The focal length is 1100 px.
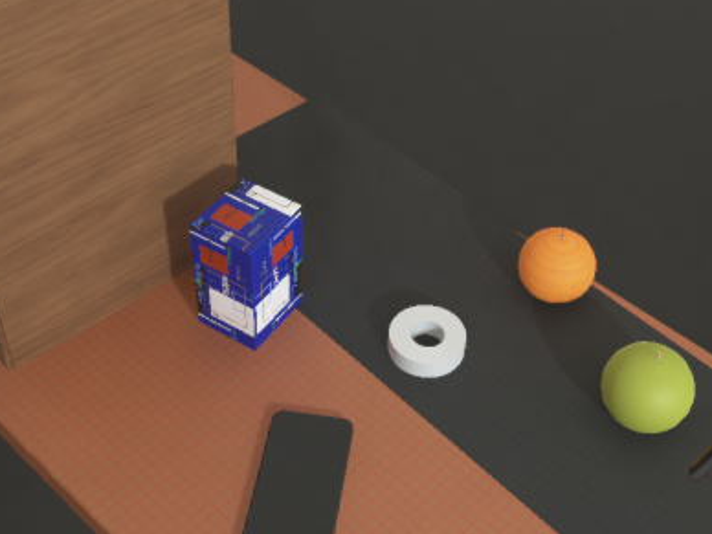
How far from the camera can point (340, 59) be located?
109.49 inches

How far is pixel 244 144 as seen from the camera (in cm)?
123.6

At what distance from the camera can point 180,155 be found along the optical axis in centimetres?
99.5

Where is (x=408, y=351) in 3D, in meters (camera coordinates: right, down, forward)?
(0.048, 0.077, 1.006)

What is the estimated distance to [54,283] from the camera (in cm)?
97.4

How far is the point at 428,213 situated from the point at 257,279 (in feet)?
0.870

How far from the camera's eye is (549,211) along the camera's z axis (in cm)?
240.2

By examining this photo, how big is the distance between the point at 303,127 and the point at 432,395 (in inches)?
15.89

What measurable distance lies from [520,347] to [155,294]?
0.355 meters

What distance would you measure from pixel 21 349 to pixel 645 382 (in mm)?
547

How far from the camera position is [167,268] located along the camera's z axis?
3.522ft

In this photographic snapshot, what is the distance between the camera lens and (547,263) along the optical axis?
1034 mm

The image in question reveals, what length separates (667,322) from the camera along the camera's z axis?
2184 millimetres

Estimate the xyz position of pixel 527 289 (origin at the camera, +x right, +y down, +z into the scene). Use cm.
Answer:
(16.7, 2.1, 106.6)

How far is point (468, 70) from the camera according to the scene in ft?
9.075

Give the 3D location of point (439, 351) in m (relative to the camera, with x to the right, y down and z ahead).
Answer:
(0.077, 0.077, 1.007)
